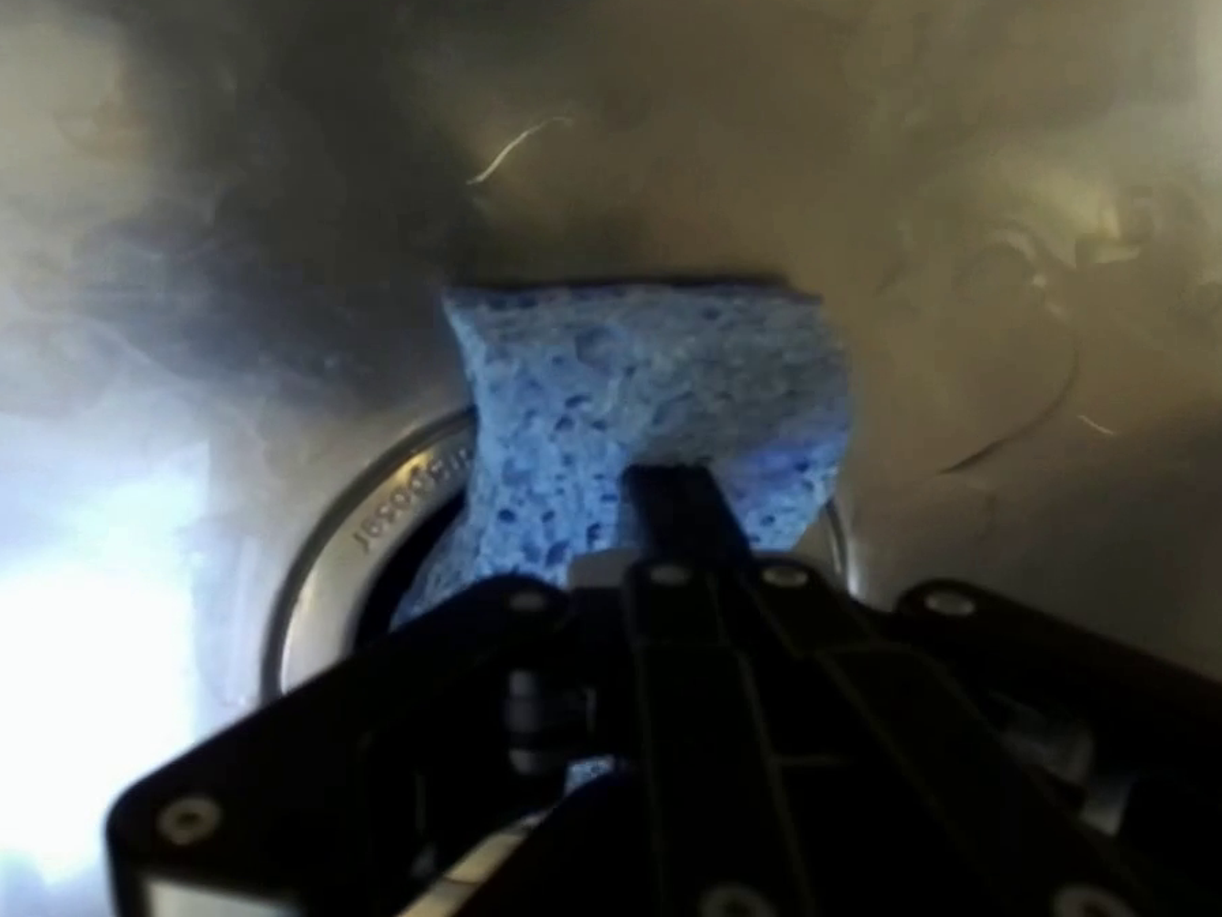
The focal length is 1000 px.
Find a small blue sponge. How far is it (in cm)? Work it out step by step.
Location: (643, 374)
Edge pixels: (476, 454), (845, 445)
Apparent size = sqrt((845 - 476)^2 + (454 - 445)^2) = 369 px
Physical size ≈ 6.4 cm
Depth = focal length * physical size / apparent size = 1000 * 6.4 / 369 = 17.3 cm
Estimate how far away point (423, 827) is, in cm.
10.4
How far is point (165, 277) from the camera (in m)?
0.15
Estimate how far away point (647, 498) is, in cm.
15.4
